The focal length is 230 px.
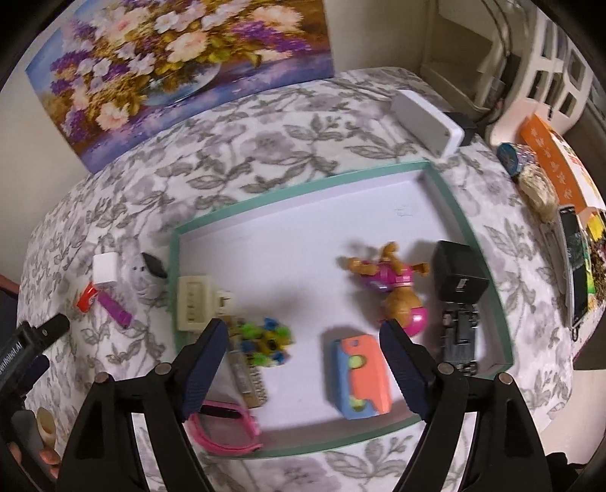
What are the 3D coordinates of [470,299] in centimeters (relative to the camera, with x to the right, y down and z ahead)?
(14.1, 3.3, 15.6)

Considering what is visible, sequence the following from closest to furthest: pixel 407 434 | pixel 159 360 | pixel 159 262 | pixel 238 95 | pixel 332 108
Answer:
1. pixel 407 434
2. pixel 159 360
3. pixel 159 262
4. pixel 332 108
5. pixel 238 95

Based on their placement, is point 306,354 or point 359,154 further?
point 359,154

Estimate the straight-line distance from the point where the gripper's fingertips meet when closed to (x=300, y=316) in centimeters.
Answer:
7.1

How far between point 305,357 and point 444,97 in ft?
1.822

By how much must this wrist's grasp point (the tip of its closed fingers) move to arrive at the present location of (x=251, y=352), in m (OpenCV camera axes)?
(-0.038, 0.031, 0.029)

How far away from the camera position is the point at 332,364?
0.177 meters

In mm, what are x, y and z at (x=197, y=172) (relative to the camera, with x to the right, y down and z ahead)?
(-143, -120, 282)

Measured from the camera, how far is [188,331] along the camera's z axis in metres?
0.180

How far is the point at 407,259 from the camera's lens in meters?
0.204

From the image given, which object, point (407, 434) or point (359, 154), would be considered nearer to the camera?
point (407, 434)

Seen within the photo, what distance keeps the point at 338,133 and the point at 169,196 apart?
9.56 inches

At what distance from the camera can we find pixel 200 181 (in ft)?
0.902

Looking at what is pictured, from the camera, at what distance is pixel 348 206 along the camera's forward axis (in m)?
0.231

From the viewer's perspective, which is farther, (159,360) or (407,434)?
(159,360)

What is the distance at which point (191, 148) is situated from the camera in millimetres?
305

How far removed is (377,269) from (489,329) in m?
0.137

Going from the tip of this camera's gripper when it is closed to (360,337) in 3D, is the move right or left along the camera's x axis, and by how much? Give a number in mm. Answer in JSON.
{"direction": "right", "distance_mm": 44}

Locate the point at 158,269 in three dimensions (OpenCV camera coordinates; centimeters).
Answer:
(-16.0, 1.1, 22.6)

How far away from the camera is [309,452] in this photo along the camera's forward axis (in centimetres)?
13.3

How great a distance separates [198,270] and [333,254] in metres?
0.139

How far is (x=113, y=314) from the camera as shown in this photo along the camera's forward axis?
0.703 feet

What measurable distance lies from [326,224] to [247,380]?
0.160 m

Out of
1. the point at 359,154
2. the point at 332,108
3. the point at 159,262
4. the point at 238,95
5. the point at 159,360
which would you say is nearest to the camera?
the point at 159,360

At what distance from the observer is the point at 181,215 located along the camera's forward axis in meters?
0.258

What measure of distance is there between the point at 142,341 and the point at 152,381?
20.4cm

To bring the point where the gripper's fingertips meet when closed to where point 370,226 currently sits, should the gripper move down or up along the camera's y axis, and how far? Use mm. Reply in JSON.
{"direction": "up", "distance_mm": 69}
